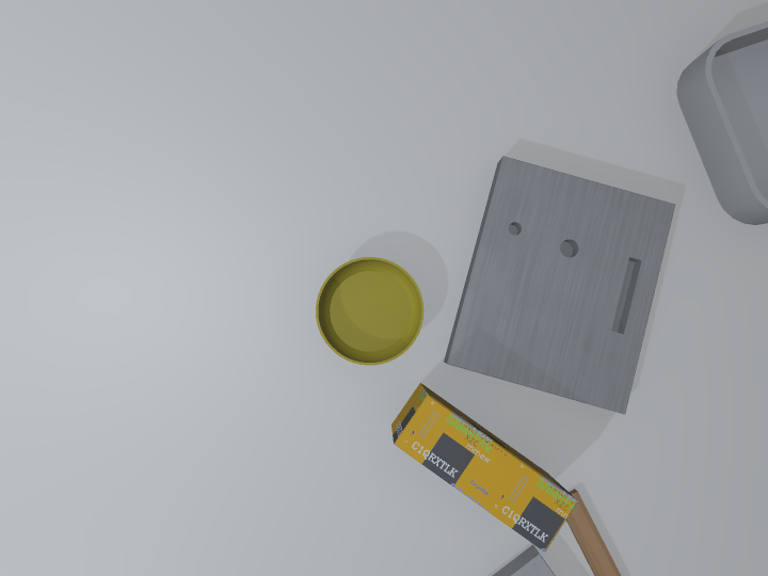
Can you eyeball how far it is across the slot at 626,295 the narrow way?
0.8 centimetres
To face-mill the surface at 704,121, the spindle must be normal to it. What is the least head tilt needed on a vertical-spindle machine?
90 deg
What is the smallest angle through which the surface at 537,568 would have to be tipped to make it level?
0 deg
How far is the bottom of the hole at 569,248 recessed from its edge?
0.8 centimetres
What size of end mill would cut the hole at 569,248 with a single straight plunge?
1.2 centimetres
